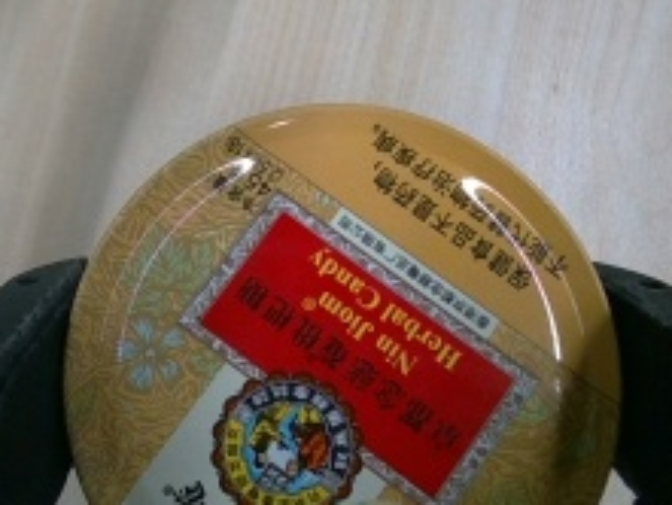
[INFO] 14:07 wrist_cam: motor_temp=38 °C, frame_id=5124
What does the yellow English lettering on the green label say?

The label behind that yellow lettering is red, not green, and it reads "Nin Jiom Herbal Candy".

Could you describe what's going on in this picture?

A round, gold-coloured tin of Nin Jiom herbal candy appears upside down, with dark gripper fingers on either side of it. Its lid has a red label, Chinese text and a small round emblem. Behind it is a pale surface with a wood-like grain.

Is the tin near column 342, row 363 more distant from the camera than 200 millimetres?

No

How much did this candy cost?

I can't tell the price from the photo.

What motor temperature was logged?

The logged motor temperature was 38 °C.

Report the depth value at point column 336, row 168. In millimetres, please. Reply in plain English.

It's 78 millimetres away.

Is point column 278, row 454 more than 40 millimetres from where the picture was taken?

Yes

